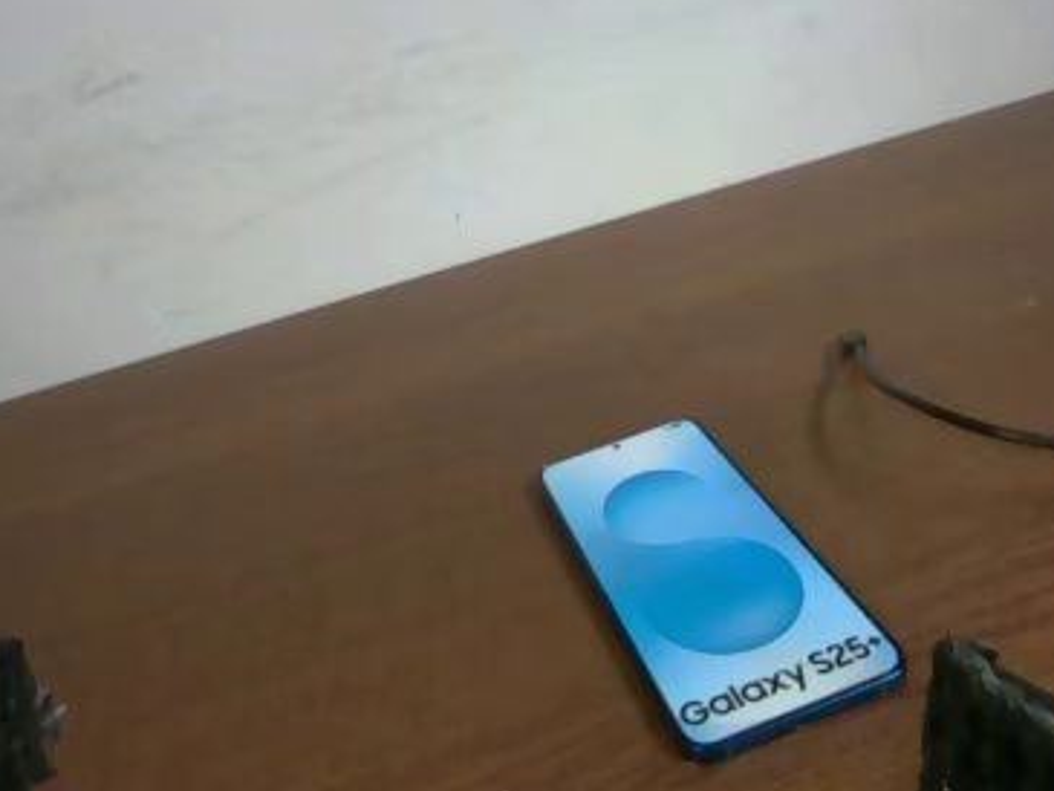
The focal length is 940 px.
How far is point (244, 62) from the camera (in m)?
0.545
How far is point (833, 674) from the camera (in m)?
0.287
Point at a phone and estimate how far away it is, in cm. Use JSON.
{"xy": [763, 648], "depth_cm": 30.1}
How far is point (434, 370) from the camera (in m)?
0.518
